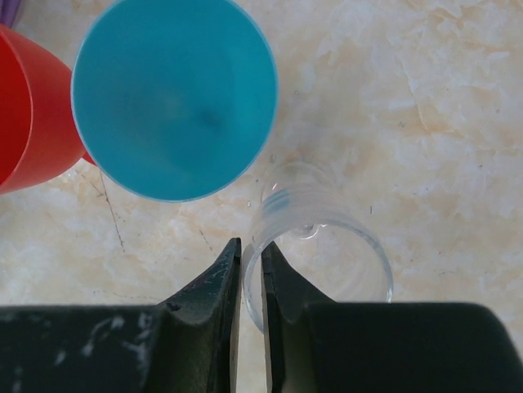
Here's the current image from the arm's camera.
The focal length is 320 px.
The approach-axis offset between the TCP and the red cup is 2.4 centimeters.
